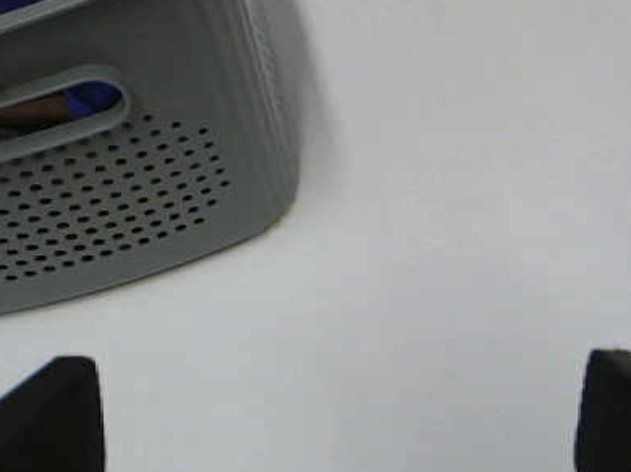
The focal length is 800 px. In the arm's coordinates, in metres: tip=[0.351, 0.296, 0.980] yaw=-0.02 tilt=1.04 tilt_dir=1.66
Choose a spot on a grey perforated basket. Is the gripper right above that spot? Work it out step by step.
Grey perforated basket: at (67, 204)
Spot straight below the gripper: below the image
Gap right in the image ≈ -0.158 m
Gap up in the image ≈ 0.188 m
Image right, in the arm's axes = (cos(yaw), sin(yaw)) = (cos(-0.02), sin(-0.02)) = (1.000, -0.020)
Image up, in the arm's axes = (-sin(yaw), cos(yaw)) = (0.020, 1.000)
Move = gap right × image right + gap up × image up = -0.158 × (1.000, -0.020) + 0.188 × (0.020, 1.000) = (-0.154, 0.191) m
Target = tip + move = (0.351, 0.296) + (-0.154, 0.191) = (0.197, 0.487) m
Length of the move = √((-0.154)² + 0.191²) = 0.245 m
Lined up (within 0.02 m)? 0.245 ≥ 0.02, so no
